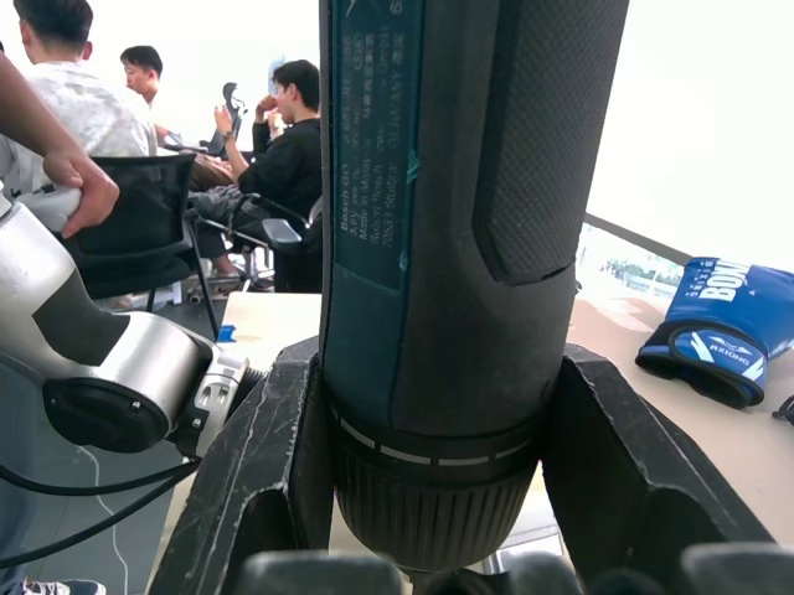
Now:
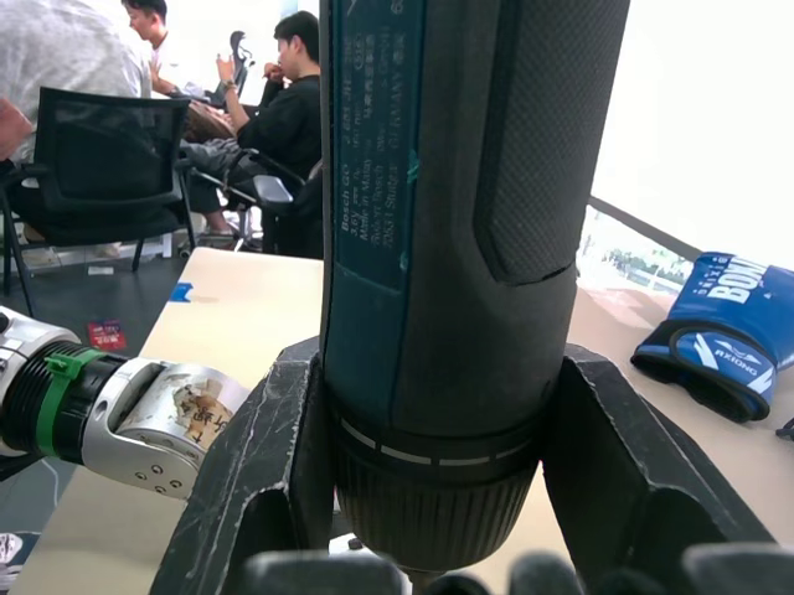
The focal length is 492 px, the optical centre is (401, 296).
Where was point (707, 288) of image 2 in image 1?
[698, 290]
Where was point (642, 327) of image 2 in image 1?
[642, 331]
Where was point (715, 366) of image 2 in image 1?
[711, 359]
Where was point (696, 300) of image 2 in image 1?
[689, 302]
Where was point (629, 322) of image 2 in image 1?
[631, 327]
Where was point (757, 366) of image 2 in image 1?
[749, 356]
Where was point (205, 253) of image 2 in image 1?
[239, 297]
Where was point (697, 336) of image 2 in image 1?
[693, 334]
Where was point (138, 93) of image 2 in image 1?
[146, 151]
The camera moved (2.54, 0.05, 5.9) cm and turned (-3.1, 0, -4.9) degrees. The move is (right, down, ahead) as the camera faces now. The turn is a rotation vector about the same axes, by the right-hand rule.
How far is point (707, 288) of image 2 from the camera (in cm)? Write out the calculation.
Match in image 1: (698, 290)
Lens distortion: small
Corrected for the turn = (698, 290) rotated by (3.1, 0, 4.9) degrees = (699, 289)
Shift in x = 699 - 707 = -8 px, too small to triangulate
Depth ≈ 60.4 cm
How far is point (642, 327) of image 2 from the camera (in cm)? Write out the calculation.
Match in image 1: (642, 331)
Lens distortion: small
Corrected for the turn = (642, 331) rotated by (3.1, 0, 4.9) degrees = (638, 325)
Shift in x = 638 - 642 = -4 px, too small to triangulate
Depth ≈ 64.6 cm
